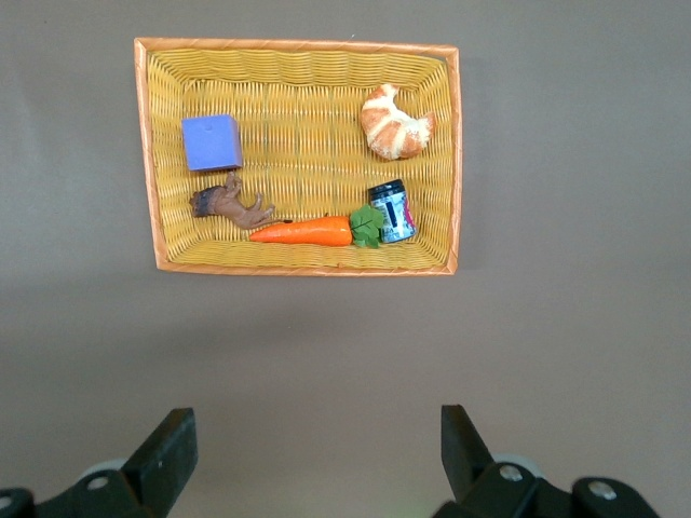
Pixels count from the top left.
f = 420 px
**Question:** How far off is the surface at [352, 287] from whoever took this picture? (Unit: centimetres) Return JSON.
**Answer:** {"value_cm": 61.2}

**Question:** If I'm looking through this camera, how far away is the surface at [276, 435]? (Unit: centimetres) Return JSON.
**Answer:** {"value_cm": 64.0}

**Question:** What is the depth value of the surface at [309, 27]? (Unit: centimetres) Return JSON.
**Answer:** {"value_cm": 56.2}

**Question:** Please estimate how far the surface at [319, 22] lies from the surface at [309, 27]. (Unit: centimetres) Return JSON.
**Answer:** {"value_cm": 1.5}

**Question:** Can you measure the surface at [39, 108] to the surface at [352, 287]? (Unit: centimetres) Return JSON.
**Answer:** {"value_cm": 49.7}

